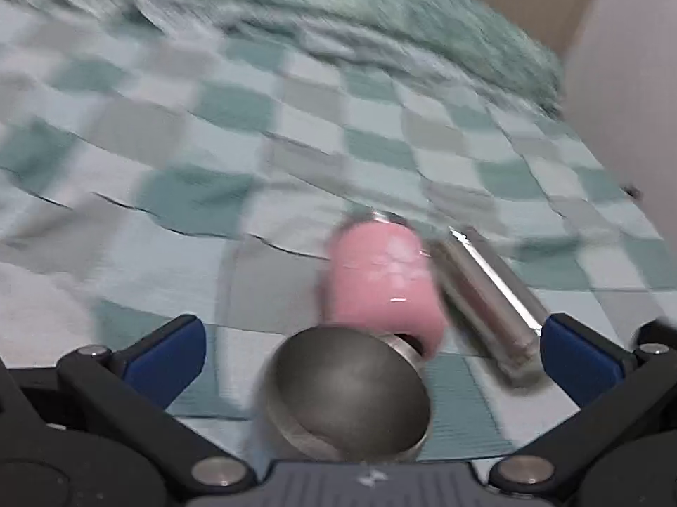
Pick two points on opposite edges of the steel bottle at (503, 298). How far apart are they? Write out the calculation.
Physical size ≈ 5.9 cm
Edge pixels: (467, 325), (524, 284)
Apparent size = sqrt((524 - 467)^2 + (325 - 284)^2) = 70 px
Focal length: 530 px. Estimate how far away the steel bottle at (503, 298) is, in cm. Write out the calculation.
Depth = focal length * physical size / apparent size = 530 * 5.9 / 70 = 44.7 cm
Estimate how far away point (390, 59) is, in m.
0.940
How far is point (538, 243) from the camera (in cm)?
58.6
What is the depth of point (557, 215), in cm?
67.7
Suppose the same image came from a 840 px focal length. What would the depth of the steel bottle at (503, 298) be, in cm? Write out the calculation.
Depth = focal length * physical size / apparent size = 840 * 5.9 / 70 = 70.8 cm
